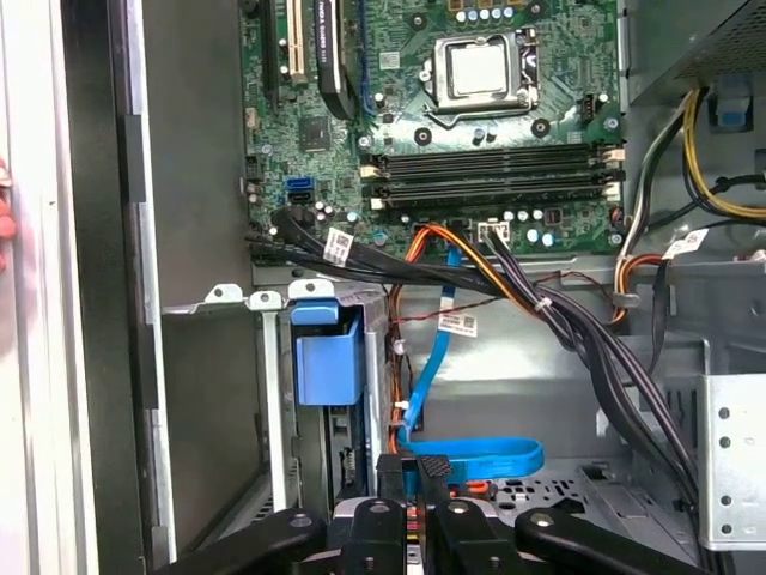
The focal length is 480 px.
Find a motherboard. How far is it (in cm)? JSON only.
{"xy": [400, 114], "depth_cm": 31.5}
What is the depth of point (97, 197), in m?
0.17
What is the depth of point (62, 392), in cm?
37.0
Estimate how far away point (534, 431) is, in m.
0.33
